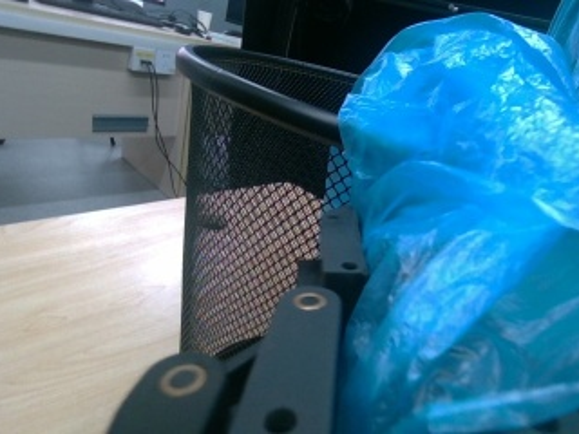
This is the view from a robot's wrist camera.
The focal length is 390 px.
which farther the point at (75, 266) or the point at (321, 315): the point at (75, 266)
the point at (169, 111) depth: 1623 mm
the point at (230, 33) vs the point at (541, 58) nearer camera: the point at (541, 58)
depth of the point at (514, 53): 92 mm
